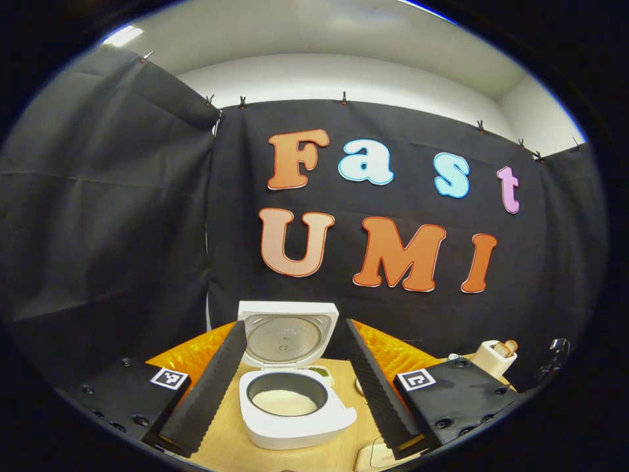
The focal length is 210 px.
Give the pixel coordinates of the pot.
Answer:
[286, 400]

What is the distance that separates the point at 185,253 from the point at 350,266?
684 mm

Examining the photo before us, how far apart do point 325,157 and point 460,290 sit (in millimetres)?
871

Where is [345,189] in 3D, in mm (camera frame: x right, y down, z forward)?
(127, -210, 810)

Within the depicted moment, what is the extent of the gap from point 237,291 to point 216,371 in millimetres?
923

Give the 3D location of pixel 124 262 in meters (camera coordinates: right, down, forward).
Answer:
(-0.593, 0.092, 0.449)

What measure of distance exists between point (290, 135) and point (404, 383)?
0.999 m

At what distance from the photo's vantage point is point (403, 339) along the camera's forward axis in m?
0.749

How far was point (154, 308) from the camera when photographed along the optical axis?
0.570 m

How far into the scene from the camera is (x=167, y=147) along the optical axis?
0.609 meters

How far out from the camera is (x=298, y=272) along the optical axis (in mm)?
835

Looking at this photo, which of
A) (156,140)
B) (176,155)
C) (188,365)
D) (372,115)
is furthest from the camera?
(372,115)

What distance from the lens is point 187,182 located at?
75.0 cm

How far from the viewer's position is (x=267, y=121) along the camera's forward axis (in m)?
0.884

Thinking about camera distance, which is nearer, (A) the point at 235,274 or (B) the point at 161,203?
(B) the point at 161,203

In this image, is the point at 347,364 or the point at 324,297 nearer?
the point at 347,364

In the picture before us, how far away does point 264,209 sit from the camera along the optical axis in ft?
2.848

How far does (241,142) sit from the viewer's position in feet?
2.978
